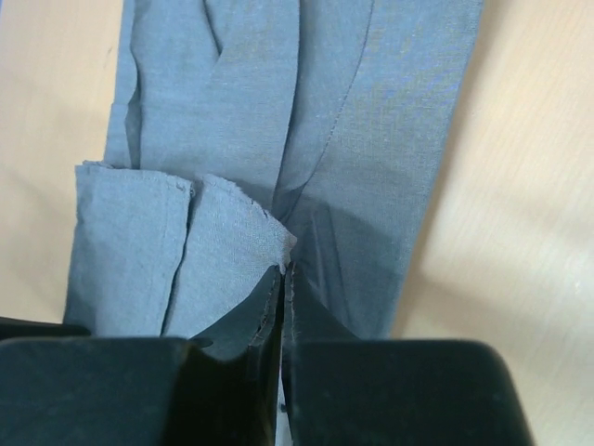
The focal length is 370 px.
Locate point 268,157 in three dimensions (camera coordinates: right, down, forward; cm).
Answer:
(-1.7, -3.9, 21.0)

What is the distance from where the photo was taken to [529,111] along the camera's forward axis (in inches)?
6.19

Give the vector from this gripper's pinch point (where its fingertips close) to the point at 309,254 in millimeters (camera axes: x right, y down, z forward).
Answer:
(11, -4, 44)

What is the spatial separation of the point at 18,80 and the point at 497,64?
1.520 feet

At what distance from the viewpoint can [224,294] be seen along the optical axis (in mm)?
213

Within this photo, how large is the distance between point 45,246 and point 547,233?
421 millimetres

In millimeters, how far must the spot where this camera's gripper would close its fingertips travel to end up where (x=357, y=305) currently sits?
52

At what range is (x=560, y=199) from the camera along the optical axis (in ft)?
0.50

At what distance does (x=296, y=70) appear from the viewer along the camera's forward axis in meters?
0.20

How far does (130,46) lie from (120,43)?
0.056 ft

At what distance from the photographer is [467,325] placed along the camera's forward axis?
170 millimetres

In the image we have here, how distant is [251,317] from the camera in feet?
0.30

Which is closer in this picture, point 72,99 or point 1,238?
point 72,99

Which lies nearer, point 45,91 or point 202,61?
point 202,61

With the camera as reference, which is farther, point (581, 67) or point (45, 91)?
point (45, 91)

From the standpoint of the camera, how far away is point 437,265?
0.580ft

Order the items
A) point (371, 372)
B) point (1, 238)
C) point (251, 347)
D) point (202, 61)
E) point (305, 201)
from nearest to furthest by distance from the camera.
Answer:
point (371, 372), point (251, 347), point (305, 201), point (202, 61), point (1, 238)

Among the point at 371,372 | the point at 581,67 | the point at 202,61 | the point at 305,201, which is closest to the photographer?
the point at 371,372

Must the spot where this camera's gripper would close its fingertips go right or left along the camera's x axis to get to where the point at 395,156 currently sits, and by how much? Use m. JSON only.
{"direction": "right", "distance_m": 0.052}

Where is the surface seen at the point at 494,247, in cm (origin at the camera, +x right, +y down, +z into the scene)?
(8.8, 1.0, 16.4)

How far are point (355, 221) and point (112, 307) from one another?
0.20 metres

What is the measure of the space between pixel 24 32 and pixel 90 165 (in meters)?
0.23

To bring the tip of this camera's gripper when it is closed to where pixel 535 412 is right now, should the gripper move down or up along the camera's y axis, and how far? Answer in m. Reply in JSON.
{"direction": "down", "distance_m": 0.060}

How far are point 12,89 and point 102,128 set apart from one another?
0.18 m

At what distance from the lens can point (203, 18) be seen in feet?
0.79

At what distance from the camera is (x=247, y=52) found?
21.9 centimetres

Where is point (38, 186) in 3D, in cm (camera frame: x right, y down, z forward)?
(-26.9, -4.1, 37.5)
